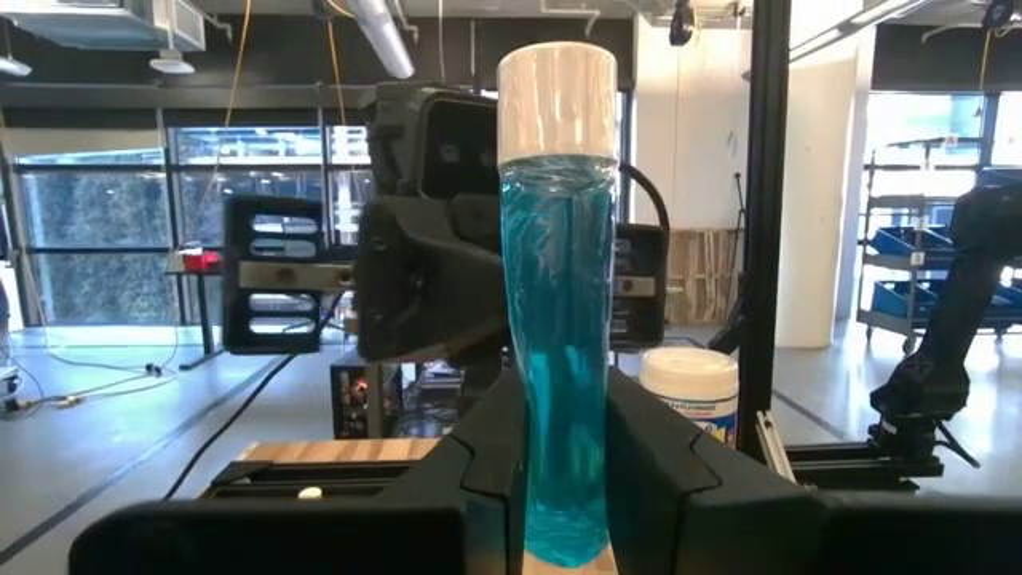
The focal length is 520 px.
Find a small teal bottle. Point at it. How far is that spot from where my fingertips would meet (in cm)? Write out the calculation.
Where the fingertips would meet: pixel (562, 382), depth ≈ 11.0 cm
Small teal bottle: pixel (559, 77), depth ≈ 9.0 cm
Ahead = object depth − fingertip depth = 9.0 − 11.0 = -2.0 cm
Right of the fingertips ≈ -0.2 cm
Down from the fingertips ≈ -5.6 cm
Straight-line distance = √(ahead² + right² + down²) = √((-2.0)² + (-0.2)² + (-5.6)²) = 5.9 cm
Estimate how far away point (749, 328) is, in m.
0.680
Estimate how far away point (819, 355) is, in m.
4.212
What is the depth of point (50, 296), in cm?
466.9
